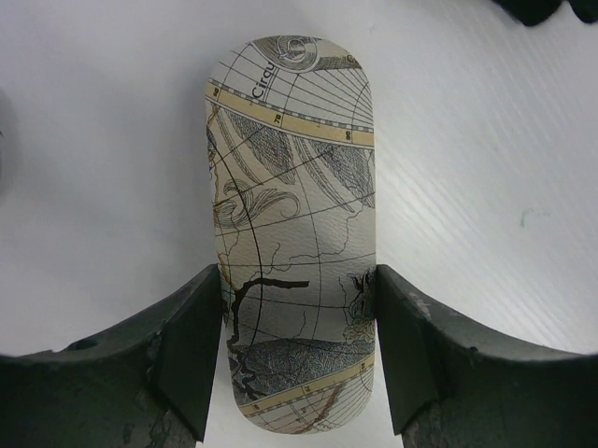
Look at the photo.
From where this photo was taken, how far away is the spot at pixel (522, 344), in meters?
In camera coordinates, the spot at pixel (522, 344) has a depth of 0.07 m.
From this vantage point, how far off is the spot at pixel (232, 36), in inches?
Along the camera's viewing axis, the spot at pixel (232, 36) is 6 in out.
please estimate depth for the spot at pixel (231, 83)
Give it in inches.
Measured from the camera, the spot at pixel (231, 83) is 5 in away.
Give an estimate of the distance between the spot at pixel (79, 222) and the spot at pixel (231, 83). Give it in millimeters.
The spot at pixel (231, 83) lies at a distance from the spot at pixel (79, 222) of about 86 mm.
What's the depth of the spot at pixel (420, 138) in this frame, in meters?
The range from the camera to the spot at pixel (420, 138) is 0.17 m.
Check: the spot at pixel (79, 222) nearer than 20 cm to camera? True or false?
true
